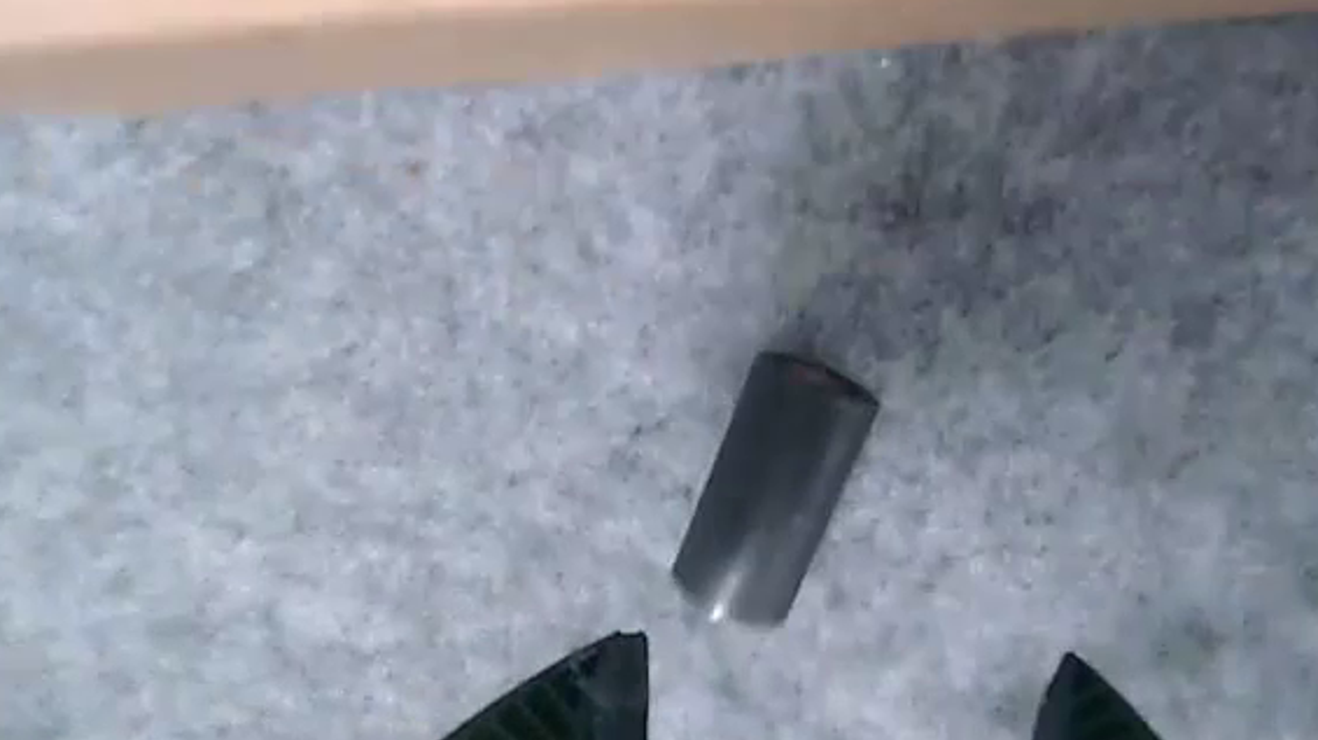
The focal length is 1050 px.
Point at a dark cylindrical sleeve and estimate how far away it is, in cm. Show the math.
Location: (803, 416)
Edge pixels: (716, 617), (824, 366)
Size in the image = sqrt((824 - 716)^2 + (617 - 366)^2) = 273 px
Physical size: about 3.8 cm
Depth = focal length * physical size / size in the image = 1050 * 3.8 / 273 = 14.6 cm
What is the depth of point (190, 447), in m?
0.157
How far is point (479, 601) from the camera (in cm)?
16.3
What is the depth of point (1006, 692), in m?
0.165
